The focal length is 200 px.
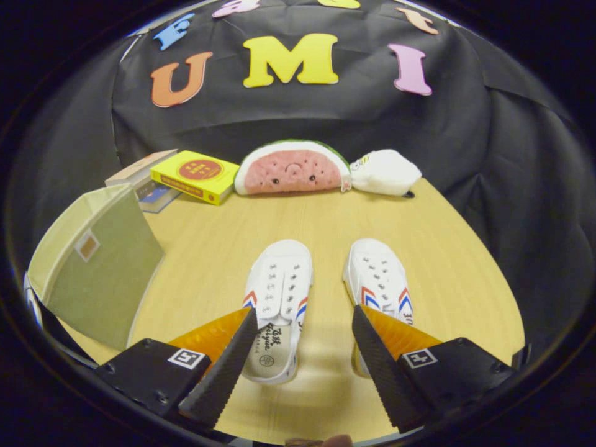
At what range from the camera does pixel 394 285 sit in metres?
0.212

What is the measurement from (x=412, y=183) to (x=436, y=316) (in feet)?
1.261

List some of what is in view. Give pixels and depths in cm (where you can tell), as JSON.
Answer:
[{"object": "wooden table", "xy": [463, 273], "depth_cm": 25.8}, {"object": "beige fabric storage box", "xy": [100, 261]}, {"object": "yellow book", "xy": [194, 176], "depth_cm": 48.4}, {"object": "watermelon-slice plush", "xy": [292, 169], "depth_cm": 46.3}, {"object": "white plush", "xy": [385, 172], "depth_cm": 44.8}]

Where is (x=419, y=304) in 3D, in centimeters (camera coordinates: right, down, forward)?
(17.3, 13.2, 22.3)

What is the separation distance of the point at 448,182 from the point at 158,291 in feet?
3.472

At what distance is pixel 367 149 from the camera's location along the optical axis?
680 mm

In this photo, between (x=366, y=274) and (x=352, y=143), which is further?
(x=352, y=143)

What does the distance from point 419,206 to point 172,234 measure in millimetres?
632

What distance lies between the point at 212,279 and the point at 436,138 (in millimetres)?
902

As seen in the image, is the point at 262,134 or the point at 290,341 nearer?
the point at 290,341

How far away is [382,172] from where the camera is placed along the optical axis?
1.476 ft

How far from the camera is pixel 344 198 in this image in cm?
51.2

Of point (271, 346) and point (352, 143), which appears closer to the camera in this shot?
point (271, 346)

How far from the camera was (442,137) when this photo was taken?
0.577 metres

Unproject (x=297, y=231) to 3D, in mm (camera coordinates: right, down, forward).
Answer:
(-1, 17, 393)

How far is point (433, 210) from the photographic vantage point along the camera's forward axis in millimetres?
457

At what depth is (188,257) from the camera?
330mm

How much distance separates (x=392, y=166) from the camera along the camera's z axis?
17.56 inches
